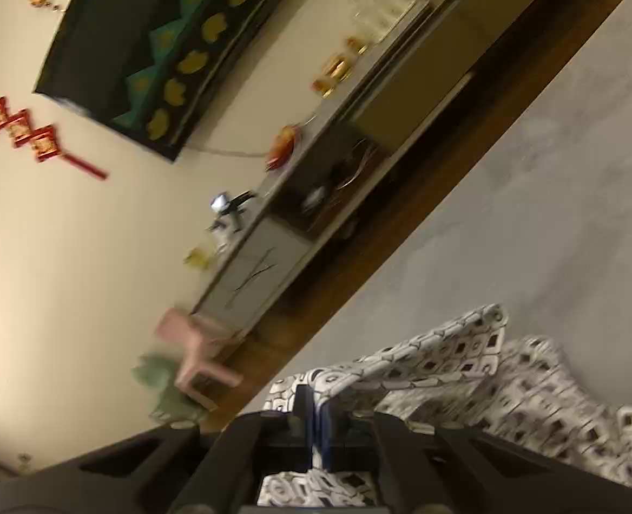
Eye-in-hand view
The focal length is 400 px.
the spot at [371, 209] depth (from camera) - 1.71 meters
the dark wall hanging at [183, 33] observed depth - 1.45 meters
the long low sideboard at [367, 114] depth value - 1.41 meters
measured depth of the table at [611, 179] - 0.21 meters
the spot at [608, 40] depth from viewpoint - 0.26 meters
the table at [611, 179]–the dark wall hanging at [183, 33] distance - 1.69 meters
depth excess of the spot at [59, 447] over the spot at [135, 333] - 0.84 meters
